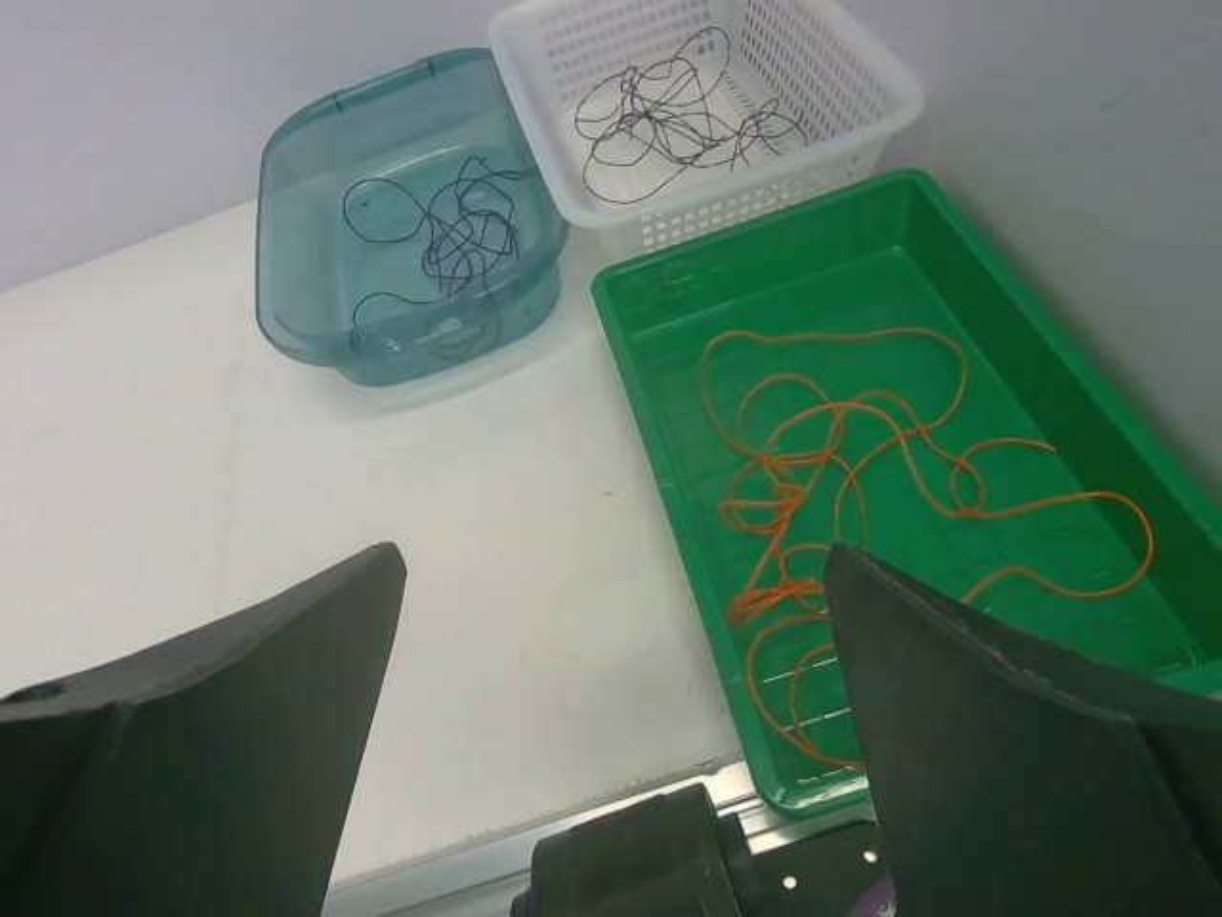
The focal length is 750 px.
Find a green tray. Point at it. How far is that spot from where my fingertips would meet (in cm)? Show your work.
Where the fingertips would meet: pixel (609, 552), depth ≈ 14.9 cm
Green tray: pixel (650, 325), depth ≈ 57.2 cm
Forward = object depth - fingertip depth = 57.2 - 14.9 = 42.3 cm
Right of the fingertips ≈ 2.7 cm
Down from the fingertips ≈ -12.3 cm
Straight-line distance = √(forward² + right² + down²) = √(42.3² + 2.7² + (-12.3)²) = 44.1 cm
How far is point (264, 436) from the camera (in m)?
0.617
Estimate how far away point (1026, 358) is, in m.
0.451
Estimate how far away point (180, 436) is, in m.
0.639
